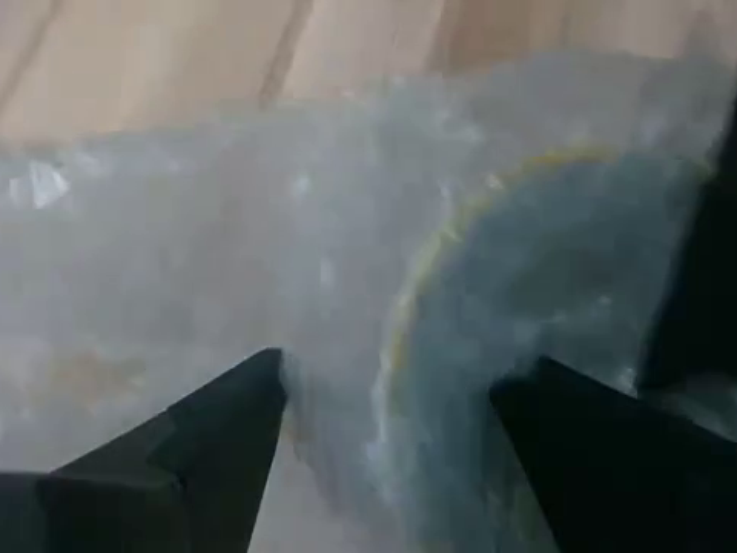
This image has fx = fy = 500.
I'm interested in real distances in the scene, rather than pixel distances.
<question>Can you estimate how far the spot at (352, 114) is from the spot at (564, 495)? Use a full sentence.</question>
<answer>The actual distance between the spot at (564, 495) and the spot at (352, 114) is close to 12 cm.</answer>
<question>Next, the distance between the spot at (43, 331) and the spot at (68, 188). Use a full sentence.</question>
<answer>A string stretched from the spot at (43, 331) to the spot at (68, 188) would measure 4 cm.</answer>
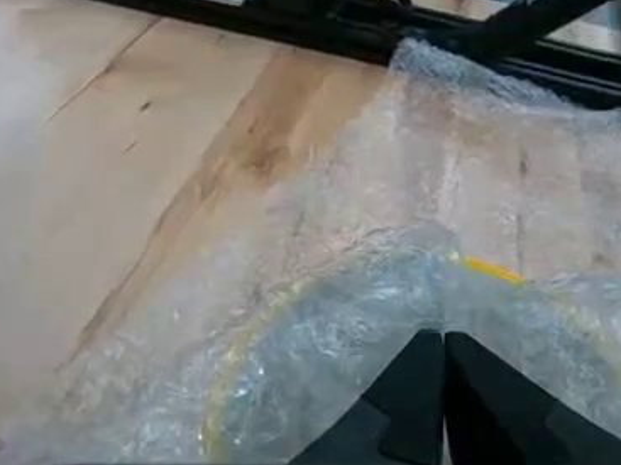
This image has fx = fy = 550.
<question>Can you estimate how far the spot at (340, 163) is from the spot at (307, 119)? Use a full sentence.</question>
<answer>The actual distance between the spot at (307, 119) and the spot at (340, 163) is close to 5 cm.</answer>
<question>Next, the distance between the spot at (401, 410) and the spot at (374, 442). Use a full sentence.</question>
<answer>A string stretched from the spot at (401, 410) to the spot at (374, 442) would measure 1 cm.</answer>
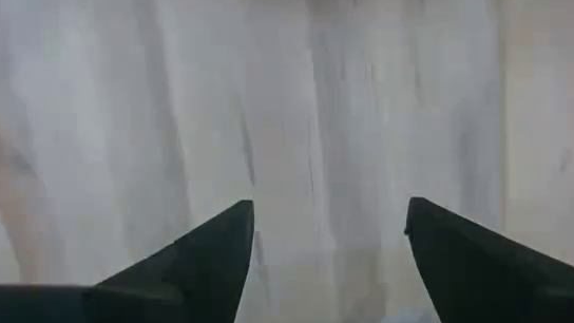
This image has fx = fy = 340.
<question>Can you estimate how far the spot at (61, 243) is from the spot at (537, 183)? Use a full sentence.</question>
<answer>The actual distance between the spot at (537, 183) and the spot at (61, 243) is close to 32 cm.</answer>
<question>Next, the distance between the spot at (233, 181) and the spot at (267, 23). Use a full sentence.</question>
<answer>A string stretched from the spot at (233, 181) to the spot at (267, 23) would measure 9 cm.</answer>
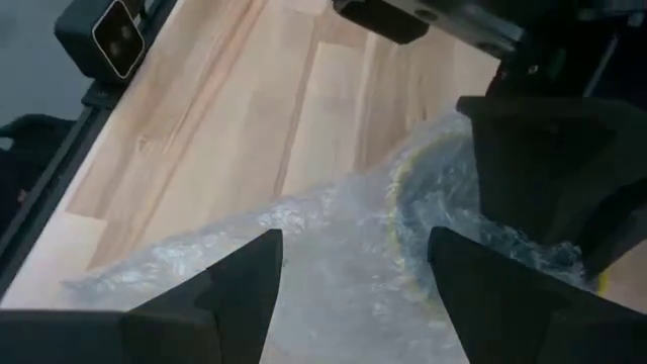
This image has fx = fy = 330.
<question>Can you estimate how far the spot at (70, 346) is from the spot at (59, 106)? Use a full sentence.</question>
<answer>The actual distance between the spot at (59, 106) and the spot at (70, 346) is close to 28 cm.</answer>
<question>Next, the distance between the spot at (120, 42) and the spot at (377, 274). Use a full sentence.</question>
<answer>A string stretched from the spot at (120, 42) to the spot at (377, 274) would measure 25 cm.</answer>
